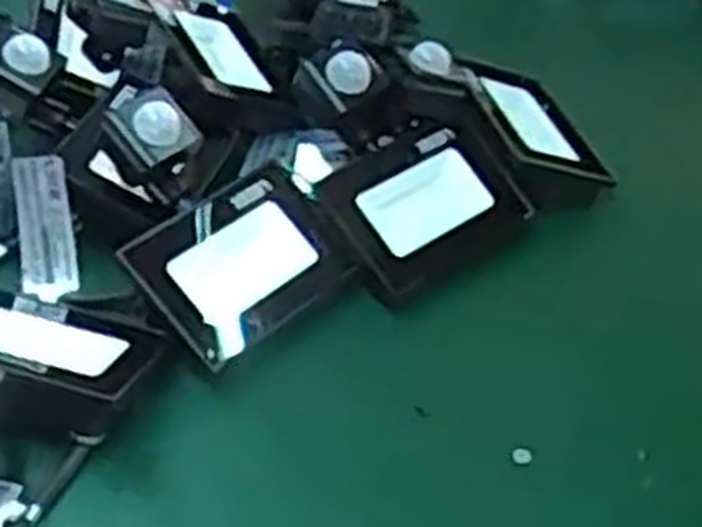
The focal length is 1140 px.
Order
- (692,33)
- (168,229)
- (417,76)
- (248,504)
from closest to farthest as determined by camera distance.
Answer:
(248,504) → (168,229) → (417,76) → (692,33)

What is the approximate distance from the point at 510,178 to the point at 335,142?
4.04 inches

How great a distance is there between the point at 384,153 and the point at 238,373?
0.151 meters

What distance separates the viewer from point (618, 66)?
88.8 cm

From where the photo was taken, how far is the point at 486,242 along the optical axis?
24.25 inches

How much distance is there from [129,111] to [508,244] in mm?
213

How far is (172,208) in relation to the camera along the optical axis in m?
0.573

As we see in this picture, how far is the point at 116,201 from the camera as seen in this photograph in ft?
1.879

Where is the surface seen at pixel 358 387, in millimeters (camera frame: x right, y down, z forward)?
(4, 60, 550)

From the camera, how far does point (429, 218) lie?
616 millimetres

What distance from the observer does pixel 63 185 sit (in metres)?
0.569

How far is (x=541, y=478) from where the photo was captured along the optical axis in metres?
0.523

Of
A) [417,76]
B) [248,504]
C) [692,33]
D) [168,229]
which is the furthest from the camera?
[692,33]

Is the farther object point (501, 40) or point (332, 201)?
point (501, 40)

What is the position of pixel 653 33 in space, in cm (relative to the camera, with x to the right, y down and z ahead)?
(22.3, -16.9, 85.8)

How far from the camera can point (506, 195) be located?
24.59 inches

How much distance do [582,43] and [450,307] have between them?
1.190 ft

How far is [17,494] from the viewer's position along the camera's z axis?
1.579 ft

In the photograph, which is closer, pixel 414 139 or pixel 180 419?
pixel 180 419

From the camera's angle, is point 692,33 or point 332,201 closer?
point 332,201

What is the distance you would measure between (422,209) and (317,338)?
0.316 ft

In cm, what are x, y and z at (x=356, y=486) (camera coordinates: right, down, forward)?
(0.3, 10.0, 50.9)

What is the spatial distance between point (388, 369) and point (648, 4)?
0.413 meters
